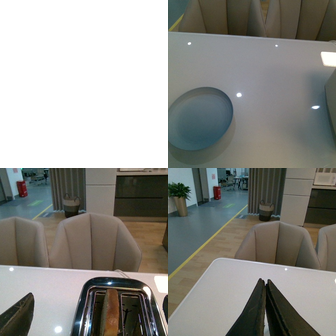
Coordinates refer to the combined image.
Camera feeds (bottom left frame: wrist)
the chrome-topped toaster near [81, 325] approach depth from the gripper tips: 0.101 meters.
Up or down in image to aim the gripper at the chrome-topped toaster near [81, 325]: Down.
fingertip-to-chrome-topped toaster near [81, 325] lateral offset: Left: 0.015 meters.
